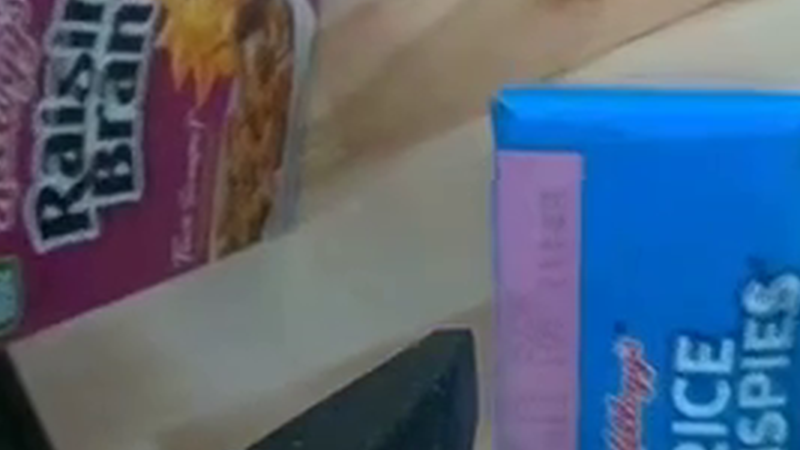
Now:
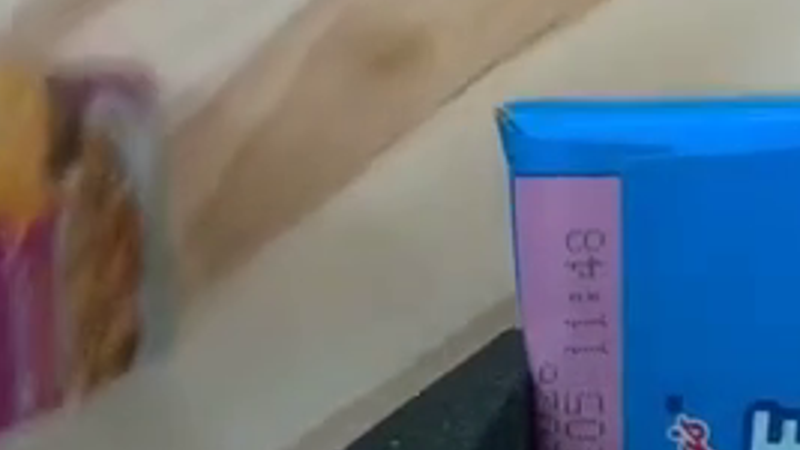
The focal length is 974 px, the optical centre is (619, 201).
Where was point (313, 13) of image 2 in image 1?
out of view
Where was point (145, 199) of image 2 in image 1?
[296, 80]
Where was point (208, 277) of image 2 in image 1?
[343, 166]
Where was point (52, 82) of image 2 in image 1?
out of view
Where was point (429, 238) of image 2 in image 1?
hidden
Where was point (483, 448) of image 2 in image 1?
on the gripper
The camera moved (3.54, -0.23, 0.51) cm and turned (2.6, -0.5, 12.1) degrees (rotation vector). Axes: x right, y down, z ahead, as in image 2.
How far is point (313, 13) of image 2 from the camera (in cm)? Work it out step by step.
Same point in image 1: out of view, so can't triangulate
Depth ≈ 23.1 cm
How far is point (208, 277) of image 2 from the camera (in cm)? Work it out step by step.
Same point in image 1: (343, 166)
Lens distortion: small
Without the rotation = (343, 166) rotated by (-2.6, 0.5, -12.1) degrees = (355, 268)
Disparity in x = 355 - 208 = 147 px
Pixels from centre = 355 - 619 = -264 px
Depth = (focal length · move right - pixels from centre · move ahead) / disparity = (974 · 3.54 - (-264) · 0.51) / 147 = (3447.96 - (-134.64)) / 147 = 3582.6 / 147 = 24.4 cm
